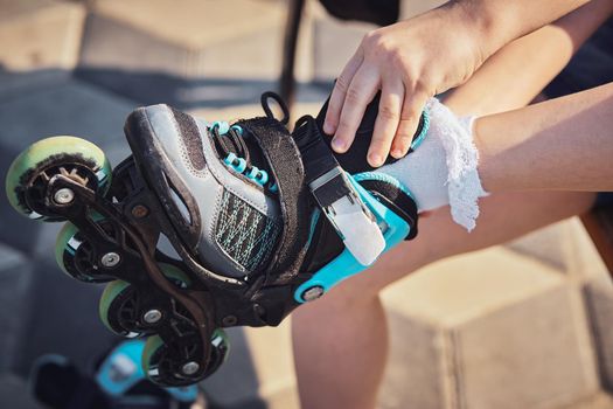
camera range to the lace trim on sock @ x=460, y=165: 30.1 in
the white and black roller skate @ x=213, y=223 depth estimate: 29.5 in
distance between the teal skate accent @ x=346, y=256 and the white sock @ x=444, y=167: 3.6 in
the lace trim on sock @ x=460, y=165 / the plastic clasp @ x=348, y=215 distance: 3.3 in
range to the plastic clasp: 30.0 in
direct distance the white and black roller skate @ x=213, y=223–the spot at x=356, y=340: 7.9 in
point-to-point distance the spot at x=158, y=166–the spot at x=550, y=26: 13.4 in
